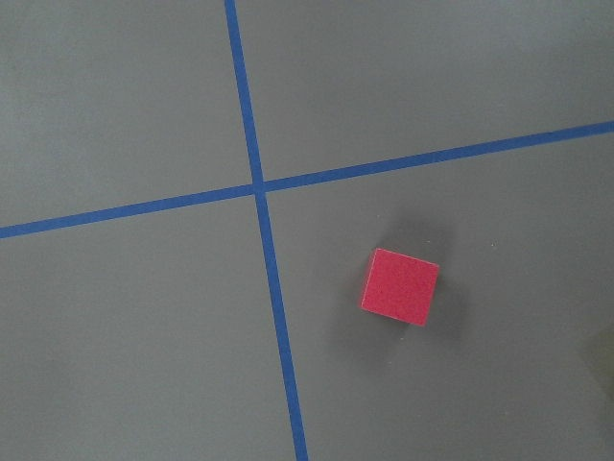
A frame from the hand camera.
1. Say the depth of the surface at (x=489, y=115). In millimetres, please. Digits only.
408
2. Please give distance of the surface at (x=342, y=363) from the surface at (x=489, y=115). In millimetres, please. Digits only.
261
3. distance camera the surface at (x=93, y=330)
In millimetres, please. Digits only.
405
